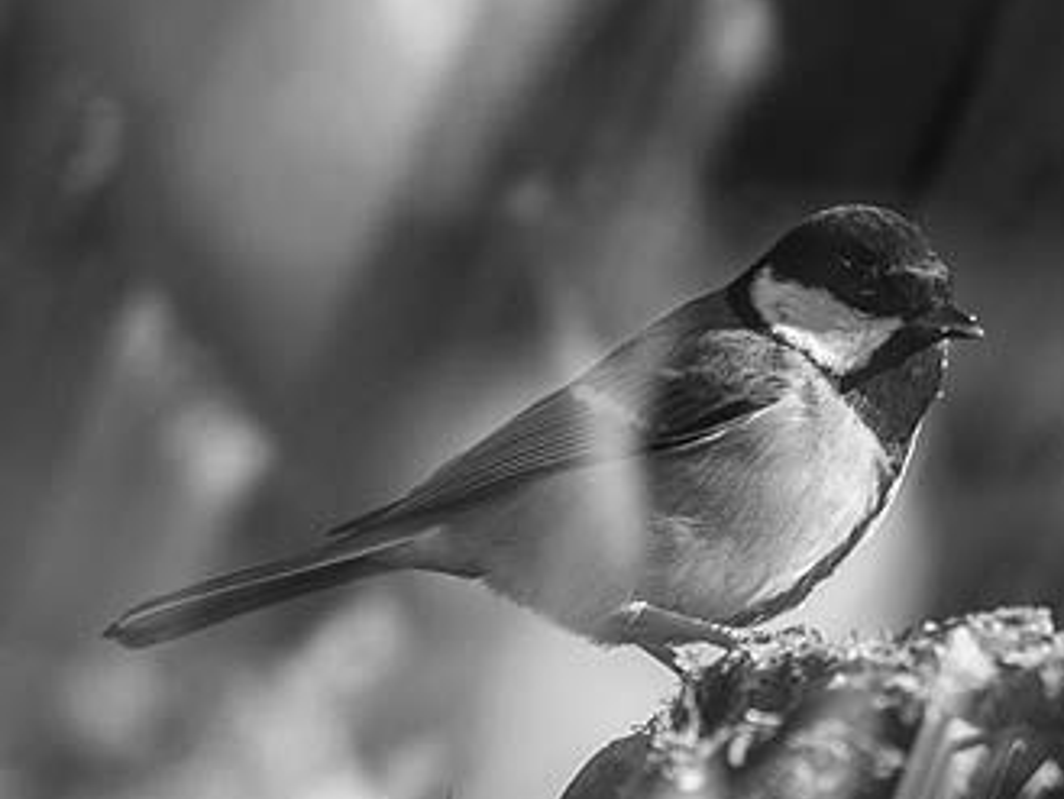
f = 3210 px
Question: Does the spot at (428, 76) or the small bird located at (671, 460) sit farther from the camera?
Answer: The small bird located at (671, 460)

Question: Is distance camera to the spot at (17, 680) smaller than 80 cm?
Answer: Yes

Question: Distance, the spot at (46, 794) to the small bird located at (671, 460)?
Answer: 15.1 cm

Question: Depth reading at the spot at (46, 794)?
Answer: 33.0 cm

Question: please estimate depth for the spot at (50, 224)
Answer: 32.9 cm

